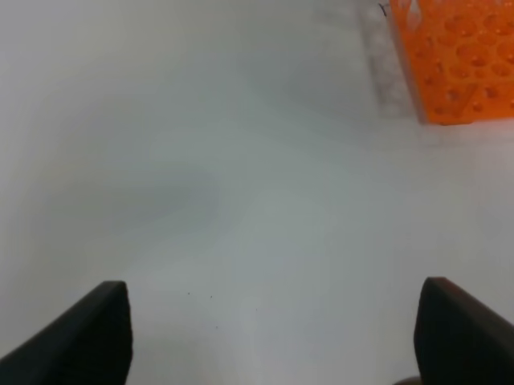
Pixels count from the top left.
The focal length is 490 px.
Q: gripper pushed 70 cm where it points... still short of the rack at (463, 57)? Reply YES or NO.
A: NO
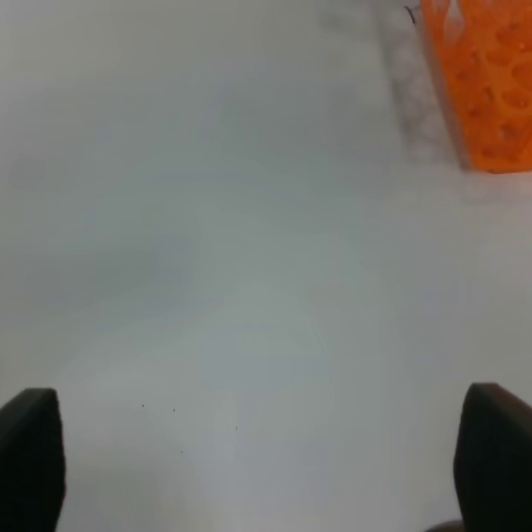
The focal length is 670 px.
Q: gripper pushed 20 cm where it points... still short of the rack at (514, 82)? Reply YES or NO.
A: YES
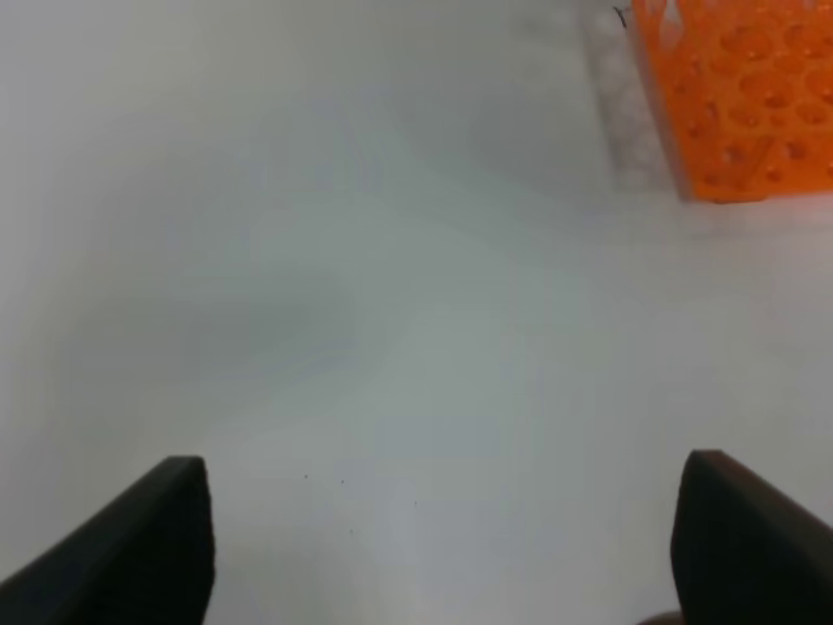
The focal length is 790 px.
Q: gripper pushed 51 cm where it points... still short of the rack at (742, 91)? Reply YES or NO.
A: NO
